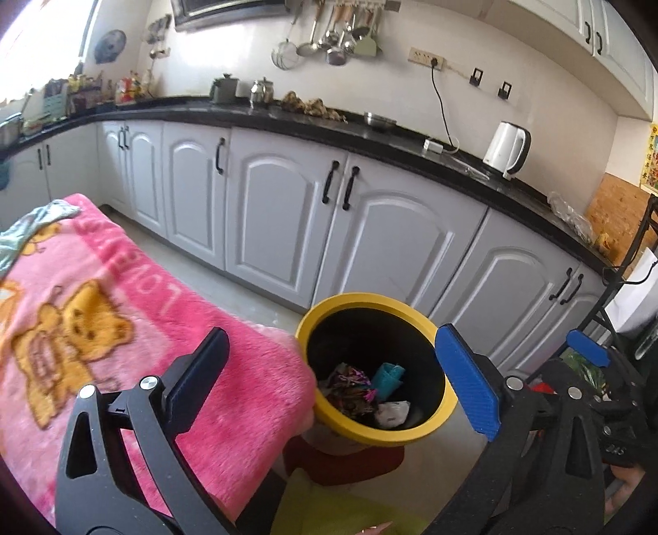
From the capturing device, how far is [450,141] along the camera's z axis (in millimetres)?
943

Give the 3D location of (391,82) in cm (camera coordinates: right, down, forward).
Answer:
(28.1, -80.8, 90.7)

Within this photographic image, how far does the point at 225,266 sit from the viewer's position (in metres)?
1.014

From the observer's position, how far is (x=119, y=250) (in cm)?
31.4

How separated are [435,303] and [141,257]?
78.1 centimetres

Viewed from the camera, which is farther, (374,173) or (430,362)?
(374,173)

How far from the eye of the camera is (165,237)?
1098 mm

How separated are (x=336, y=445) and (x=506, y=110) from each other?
4.373 ft

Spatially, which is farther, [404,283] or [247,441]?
[404,283]

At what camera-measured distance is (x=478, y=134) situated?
88.4 centimetres

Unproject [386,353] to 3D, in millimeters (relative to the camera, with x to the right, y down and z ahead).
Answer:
(119, 190, 492)

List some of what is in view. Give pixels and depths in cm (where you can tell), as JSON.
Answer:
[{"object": "white kettle", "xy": [508, 150], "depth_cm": 72.1}, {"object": "pink bear-print blanket", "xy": [103, 313]}]

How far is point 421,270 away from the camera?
0.713 metres

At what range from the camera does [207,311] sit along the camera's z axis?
28.2cm

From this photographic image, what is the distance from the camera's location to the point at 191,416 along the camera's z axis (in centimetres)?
6.7

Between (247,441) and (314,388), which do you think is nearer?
(247,441)

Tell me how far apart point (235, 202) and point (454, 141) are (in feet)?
3.101

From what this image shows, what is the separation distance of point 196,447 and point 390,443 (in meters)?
0.216
